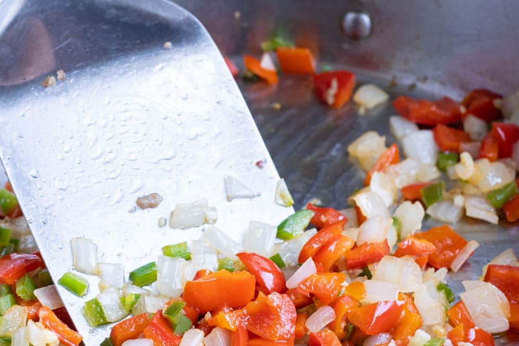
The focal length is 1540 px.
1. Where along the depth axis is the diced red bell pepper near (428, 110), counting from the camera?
About 64.7cm
